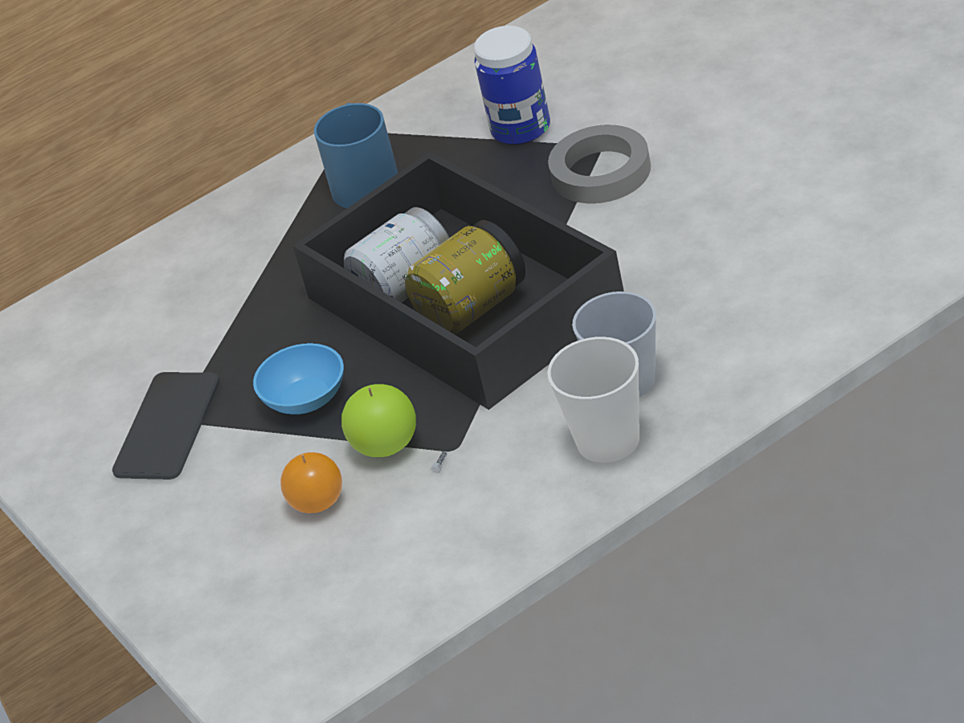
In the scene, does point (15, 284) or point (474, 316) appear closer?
point (474, 316)

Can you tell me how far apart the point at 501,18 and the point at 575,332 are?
942 mm

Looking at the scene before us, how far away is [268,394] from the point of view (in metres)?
2.601

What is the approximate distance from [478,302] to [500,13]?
0.817 metres

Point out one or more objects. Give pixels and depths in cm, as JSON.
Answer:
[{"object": "jar", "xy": [394, 251], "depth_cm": 263.9}]

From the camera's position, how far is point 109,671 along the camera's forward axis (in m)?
3.447

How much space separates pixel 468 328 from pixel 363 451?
22.0cm

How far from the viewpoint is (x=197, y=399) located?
8.606 feet

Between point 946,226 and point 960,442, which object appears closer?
point 946,226

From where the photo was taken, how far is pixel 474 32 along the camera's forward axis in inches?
129.73

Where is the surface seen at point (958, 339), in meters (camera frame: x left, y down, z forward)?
(-0.717, -0.033, 3.736)

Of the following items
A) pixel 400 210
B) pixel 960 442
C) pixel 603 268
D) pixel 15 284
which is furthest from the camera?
pixel 960 442

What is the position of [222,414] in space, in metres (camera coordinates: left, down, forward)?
(0.273, 0.055, 2.611)

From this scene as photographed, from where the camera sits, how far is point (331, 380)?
2.606 m

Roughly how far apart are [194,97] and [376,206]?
0.450m

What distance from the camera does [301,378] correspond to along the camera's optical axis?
2.623m

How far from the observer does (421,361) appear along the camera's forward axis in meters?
2.597

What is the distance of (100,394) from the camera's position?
8.774 feet
